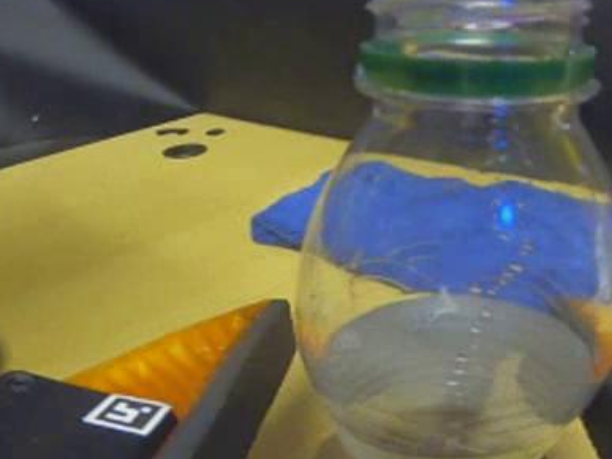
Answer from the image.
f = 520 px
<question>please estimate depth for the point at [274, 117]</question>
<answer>64.6 centimetres</answer>
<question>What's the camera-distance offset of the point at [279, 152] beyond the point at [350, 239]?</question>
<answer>50.0 centimetres</answer>
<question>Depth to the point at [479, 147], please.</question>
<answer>7.2 centimetres</answer>
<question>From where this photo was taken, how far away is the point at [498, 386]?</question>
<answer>8.7 centimetres</answer>
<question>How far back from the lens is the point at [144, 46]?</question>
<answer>64.7 centimetres</answer>
